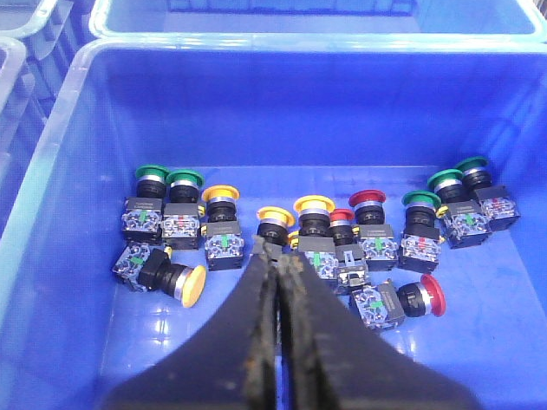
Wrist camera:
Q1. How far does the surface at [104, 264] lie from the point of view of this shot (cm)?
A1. 36.9

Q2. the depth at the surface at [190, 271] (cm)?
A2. 37.8

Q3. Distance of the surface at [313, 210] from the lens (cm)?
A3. 38.6

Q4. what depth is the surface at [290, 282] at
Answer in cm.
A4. 10.2

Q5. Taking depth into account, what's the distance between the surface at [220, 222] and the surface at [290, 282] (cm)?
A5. 31.3

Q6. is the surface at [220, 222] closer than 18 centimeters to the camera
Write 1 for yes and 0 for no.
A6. 0

